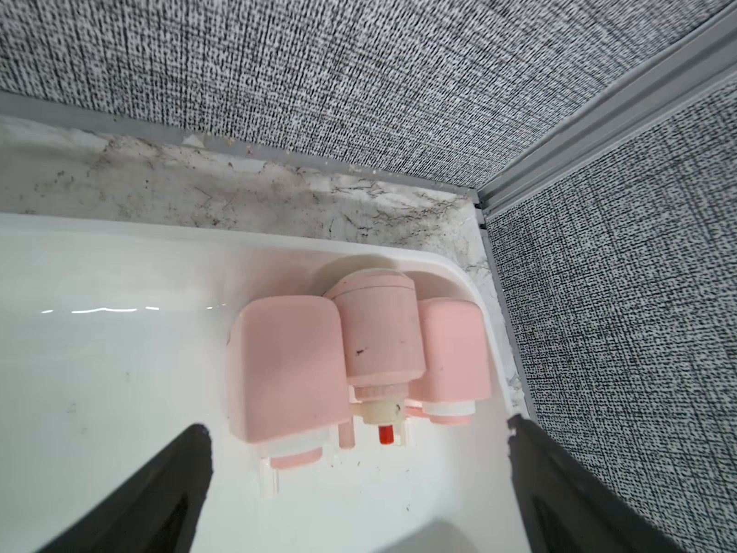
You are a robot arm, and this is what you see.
What's the camera-distance offset of point (388, 110) beyond point (324, 76)?
A. 1.8 in
B. 0.6 in
C. 0.4 in
D. 1.0 in
Answer:
A. 1.8 in
Say the depth of the white bin at (49, 359).
A. 13.3 in
B. 6.7 in
Answer:
B. 6.7 in
From where the camera is, is point (557, 327) the more distant one compared to point (18, 253)?
A. No
B. Yes
Answer:
B. Yes
Would you say point (700, 515) is behind point (99, 450), depth-wise, from the camera's view?
A. No
B. Yes
Answer:
B. Yes
Less than 10 in from the camera: is that where point (113, 342) is?
A. Yes
B. No
Answer:
A. Yes
How distant is the white bin at (49, 359) from point (557, 327)?
A. 19.0 in
B. 61.5 in
C. 110.7 in
D. 34.1 in
Answer:
A. 19.0 in
